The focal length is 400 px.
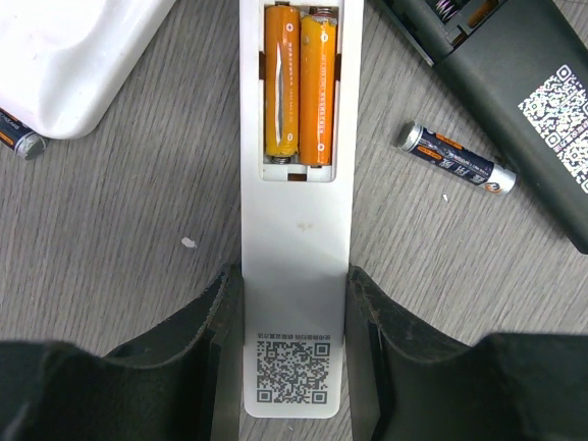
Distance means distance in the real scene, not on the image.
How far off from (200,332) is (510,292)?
0.129m

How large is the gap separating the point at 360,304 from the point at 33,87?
11.3 cm

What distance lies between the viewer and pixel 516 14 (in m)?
0.118

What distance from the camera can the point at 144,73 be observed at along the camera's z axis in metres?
0.135

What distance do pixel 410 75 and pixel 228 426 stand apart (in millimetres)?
121

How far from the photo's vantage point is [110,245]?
0.149m

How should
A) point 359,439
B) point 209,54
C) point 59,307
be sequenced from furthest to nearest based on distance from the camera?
point 59,307 → point 209,54 → point 359,439

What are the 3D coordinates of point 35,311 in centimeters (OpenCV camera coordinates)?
(-10.0, 3.5, 15.5)

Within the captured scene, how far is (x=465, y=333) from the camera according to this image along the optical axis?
0.526 ft

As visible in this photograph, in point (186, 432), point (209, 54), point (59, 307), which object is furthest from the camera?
point (59, 307)

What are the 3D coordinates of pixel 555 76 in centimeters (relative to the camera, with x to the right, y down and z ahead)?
(8.2, -4.5, 12.2)

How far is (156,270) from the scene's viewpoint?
15.2 cm

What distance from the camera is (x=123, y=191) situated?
14.4 centimetres

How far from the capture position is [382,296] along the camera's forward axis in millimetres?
106

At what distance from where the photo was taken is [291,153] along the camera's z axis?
0.122 meters

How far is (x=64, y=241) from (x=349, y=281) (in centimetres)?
10.5

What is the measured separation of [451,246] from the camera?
151 mm

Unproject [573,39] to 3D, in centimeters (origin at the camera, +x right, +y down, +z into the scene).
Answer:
(8.6, -5.6, 12.0)

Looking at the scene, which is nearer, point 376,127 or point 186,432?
point 186,432

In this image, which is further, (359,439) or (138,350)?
(359,439)

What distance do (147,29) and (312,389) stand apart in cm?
13.0

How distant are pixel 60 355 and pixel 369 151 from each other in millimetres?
122

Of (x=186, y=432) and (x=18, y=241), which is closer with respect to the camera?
(x=186, y=432)
